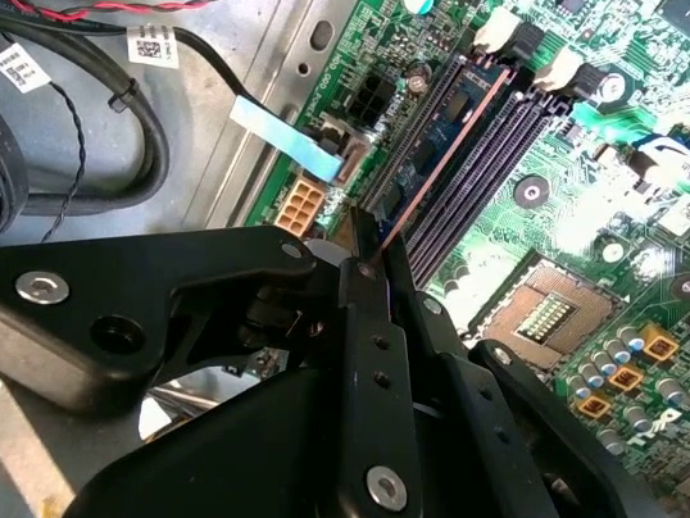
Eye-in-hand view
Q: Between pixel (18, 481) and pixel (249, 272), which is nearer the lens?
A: pixel (18, 481)
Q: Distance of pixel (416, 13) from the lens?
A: 6in
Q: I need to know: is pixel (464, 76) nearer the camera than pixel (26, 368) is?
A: no
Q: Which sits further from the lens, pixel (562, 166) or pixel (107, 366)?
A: pixel (562, 166)
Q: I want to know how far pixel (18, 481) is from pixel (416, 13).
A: 6in
